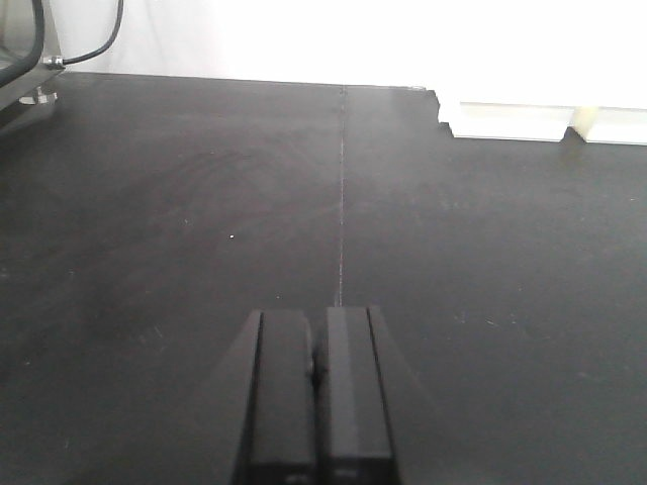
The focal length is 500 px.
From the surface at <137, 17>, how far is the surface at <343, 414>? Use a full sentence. The distance of the surface at <137, 17> from the surface at <343, 414> is about 80.3 centimeters.
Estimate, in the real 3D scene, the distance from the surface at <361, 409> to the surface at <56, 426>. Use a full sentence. The distance from the surface at <361, 409> to the surface at <56, 426> is 24.4 centimeters.
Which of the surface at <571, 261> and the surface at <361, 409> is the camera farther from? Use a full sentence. Of the surface at <571, 261> and the surface at <361, 409>, the more distant from the viewpoint is the surface at <571, 261>.
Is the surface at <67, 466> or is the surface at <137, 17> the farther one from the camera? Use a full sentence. Of the two, the surface at <67, 466> and the surface at <137, 17>, the farther is the surface at <137, 17>.
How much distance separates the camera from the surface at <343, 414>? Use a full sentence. The surface at <343, 414> has a depth from the camera of 7.9 centimeters.
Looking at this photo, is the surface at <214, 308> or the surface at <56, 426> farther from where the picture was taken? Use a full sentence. Between the surface at <214, 308> and the surface at <56, 426>, the one lying at greater depth is the surface at <214, 308>.
